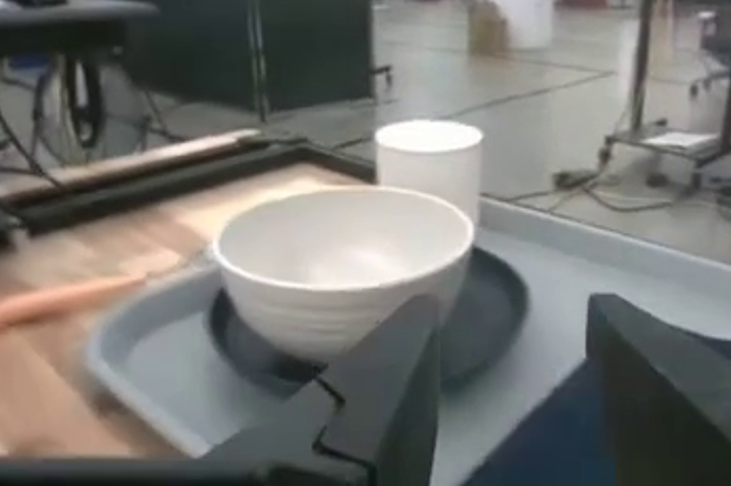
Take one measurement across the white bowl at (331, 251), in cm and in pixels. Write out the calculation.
Physical size: about 14.4 cm
Edge pixels: (234, 306), (466, 215)
Apparent size = sqrt((466 - 234)^2 + (306 - 215)^2) = 249 px
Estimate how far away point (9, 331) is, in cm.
45.0
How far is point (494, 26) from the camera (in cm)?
450.6
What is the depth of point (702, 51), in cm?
349.9
